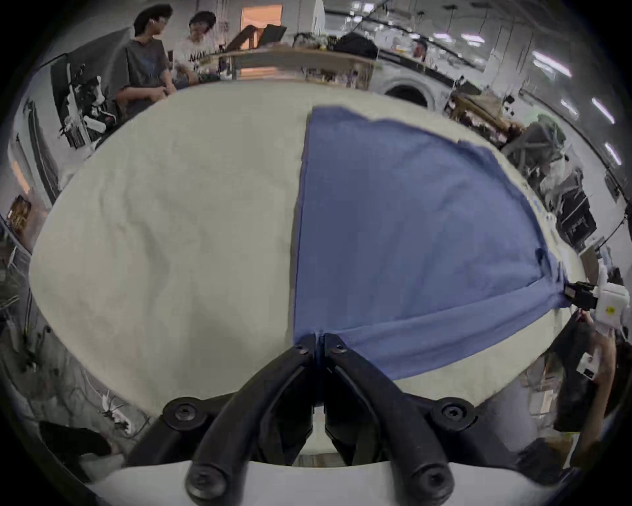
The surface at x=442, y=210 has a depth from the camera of 8.7 in.
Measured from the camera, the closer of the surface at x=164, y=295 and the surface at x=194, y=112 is the surface at x=164, y=295.
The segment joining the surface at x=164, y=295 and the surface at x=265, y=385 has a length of 5.1 in.
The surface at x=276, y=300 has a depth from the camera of 5.5 in.
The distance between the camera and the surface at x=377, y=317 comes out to 5.8 in.
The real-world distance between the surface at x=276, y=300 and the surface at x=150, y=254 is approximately 5.5 in.
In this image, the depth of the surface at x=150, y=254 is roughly 5.5 in.
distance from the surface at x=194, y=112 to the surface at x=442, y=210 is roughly 22.9 in
